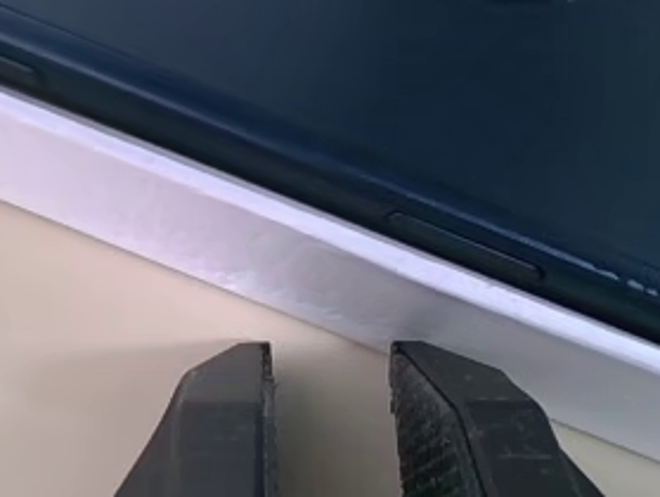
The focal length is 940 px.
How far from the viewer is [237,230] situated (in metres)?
0.092

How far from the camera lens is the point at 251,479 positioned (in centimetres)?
6.8

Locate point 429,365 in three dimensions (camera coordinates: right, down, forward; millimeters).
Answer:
(9, 11, 89)

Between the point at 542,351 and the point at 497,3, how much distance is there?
41mm

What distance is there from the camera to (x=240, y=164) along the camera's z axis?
0.295 feet

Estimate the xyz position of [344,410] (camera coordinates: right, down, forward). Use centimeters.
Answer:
(0.1, 1.8, 10.5)

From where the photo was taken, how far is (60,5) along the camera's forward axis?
91 millimetres

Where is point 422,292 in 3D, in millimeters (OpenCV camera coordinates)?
(9, 4, 92)

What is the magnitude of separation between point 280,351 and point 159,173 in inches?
1.09

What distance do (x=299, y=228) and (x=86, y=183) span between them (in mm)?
22

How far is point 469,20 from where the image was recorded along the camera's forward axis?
0.347 ft

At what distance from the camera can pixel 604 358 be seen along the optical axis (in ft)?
0.304

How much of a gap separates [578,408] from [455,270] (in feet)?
0.079

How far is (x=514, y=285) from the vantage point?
0.305 ft

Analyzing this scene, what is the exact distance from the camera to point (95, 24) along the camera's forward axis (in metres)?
0.090

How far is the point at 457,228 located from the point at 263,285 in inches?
0.87

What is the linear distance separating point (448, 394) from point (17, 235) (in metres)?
0.051

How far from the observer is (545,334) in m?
0.092
